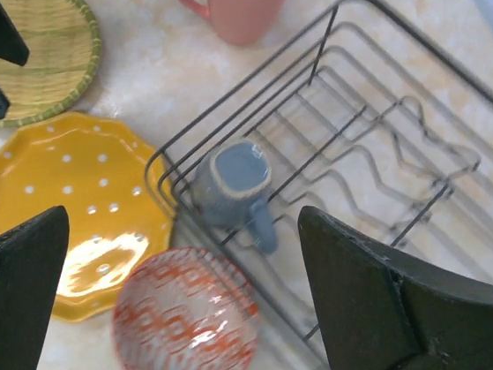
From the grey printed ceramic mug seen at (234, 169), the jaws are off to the left as seen in the photo.
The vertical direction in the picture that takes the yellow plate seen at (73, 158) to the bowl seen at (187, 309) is down.
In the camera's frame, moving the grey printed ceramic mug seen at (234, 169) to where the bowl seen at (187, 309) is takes 35 mm to the left, 132 mm down and 80 mm forward.
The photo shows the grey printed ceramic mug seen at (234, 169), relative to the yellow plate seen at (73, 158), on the right.
